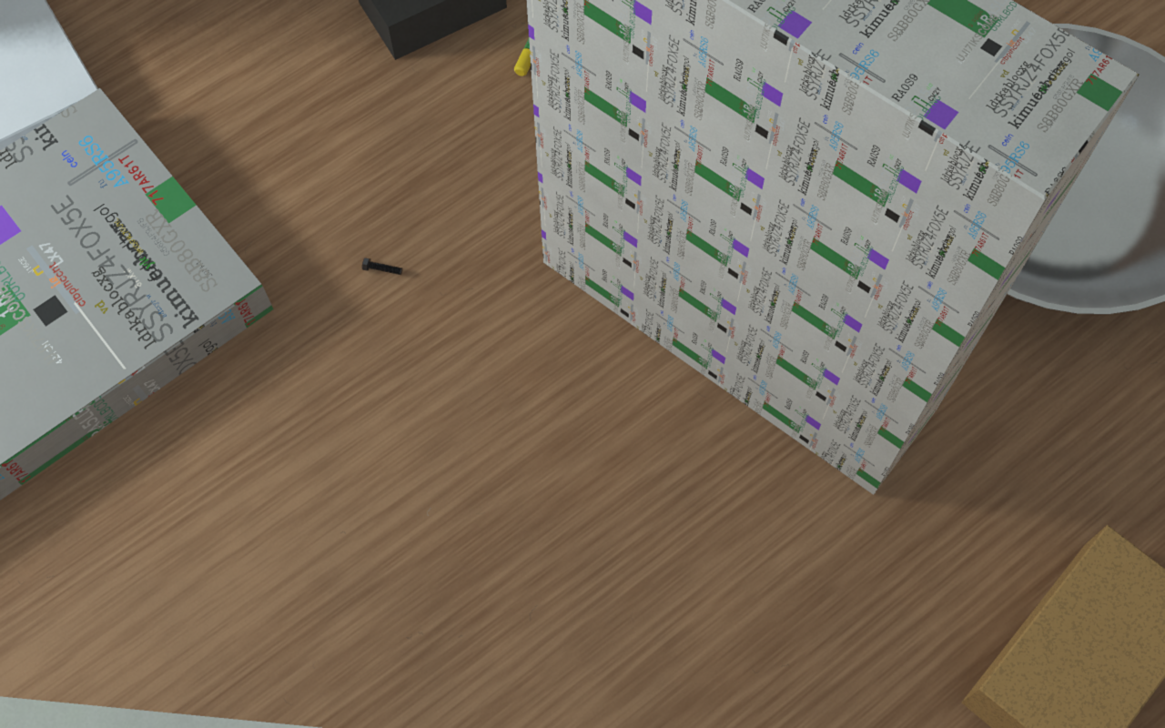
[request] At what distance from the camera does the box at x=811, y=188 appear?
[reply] 505 mm
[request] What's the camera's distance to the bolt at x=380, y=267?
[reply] 725 mm
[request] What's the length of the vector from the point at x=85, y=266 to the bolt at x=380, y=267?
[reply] 144 mm
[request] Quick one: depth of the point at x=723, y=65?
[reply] 482 mm
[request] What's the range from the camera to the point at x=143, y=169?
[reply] 722 mm
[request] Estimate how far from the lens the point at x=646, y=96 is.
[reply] 532 mm
